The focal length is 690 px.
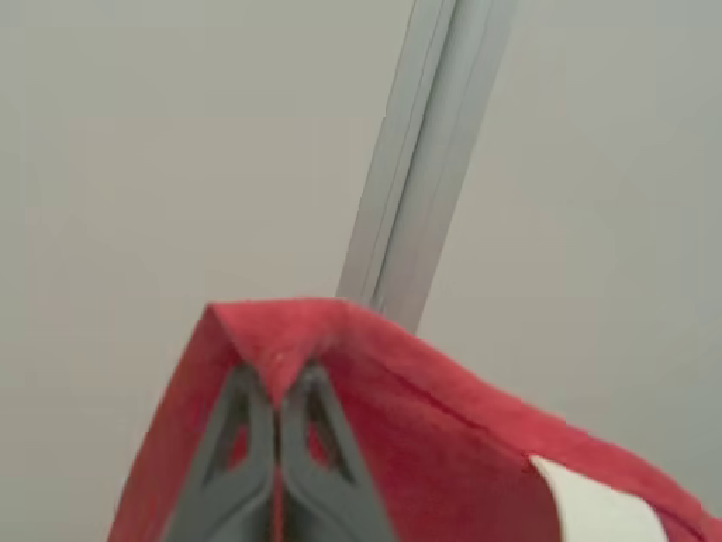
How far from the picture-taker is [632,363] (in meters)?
0.55

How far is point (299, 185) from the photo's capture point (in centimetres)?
40.9

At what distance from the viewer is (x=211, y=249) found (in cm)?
39.3

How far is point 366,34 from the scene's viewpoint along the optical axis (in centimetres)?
41.4

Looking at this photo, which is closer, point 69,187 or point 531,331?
point 69,187

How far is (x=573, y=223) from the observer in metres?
0.50

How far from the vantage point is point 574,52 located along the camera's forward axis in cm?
48.4

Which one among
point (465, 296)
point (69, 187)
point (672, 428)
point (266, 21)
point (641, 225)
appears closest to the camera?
point (69, 187)

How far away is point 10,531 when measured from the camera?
36.9 centimetres

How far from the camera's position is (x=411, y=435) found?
134mm

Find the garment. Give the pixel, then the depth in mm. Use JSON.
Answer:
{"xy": [444, 522], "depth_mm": 140}

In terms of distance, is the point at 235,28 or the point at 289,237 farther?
the point at 289,237

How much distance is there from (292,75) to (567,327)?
0.27 m

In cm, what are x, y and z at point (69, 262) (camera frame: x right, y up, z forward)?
(-15.7, 0.5, 36.0)

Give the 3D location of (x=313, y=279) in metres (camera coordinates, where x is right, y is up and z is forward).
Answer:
(-0.030, -0.006, 0.424)

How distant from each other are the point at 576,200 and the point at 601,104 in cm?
6.6

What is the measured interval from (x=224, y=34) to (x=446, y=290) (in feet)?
0.69

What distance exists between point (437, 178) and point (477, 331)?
0.363 ft
